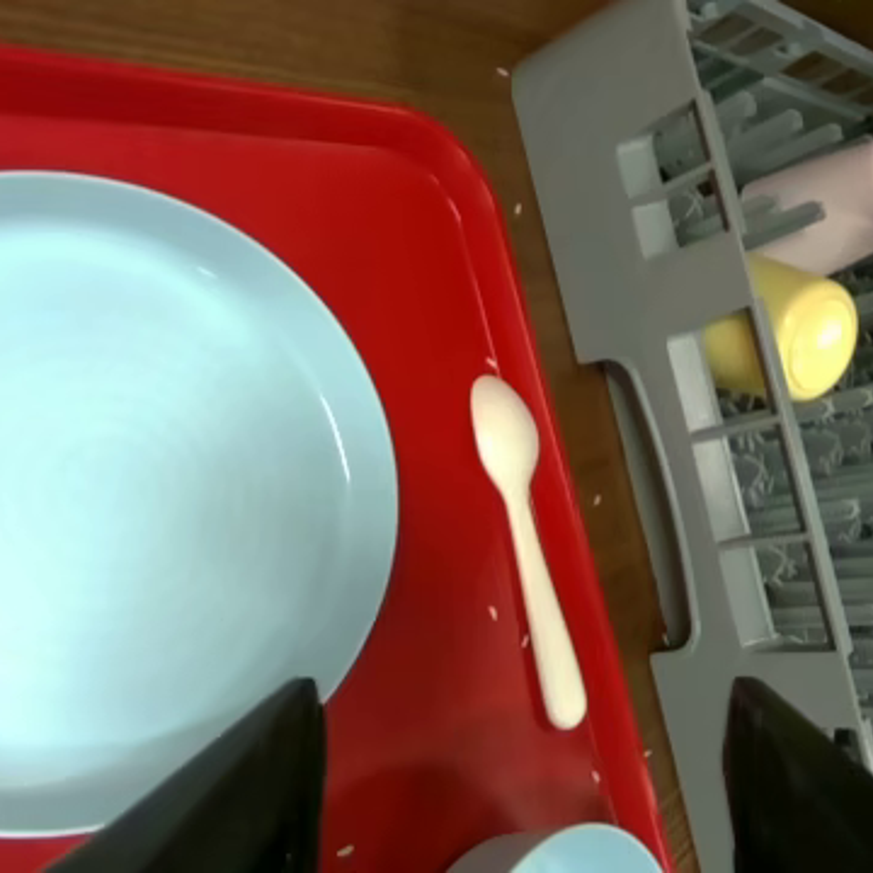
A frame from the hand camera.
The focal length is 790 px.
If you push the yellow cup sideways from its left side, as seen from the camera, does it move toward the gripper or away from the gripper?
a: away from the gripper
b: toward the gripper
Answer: a
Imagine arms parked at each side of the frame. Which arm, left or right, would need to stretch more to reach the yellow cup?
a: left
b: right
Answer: a
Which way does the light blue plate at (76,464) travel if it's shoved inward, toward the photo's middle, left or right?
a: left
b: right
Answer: b
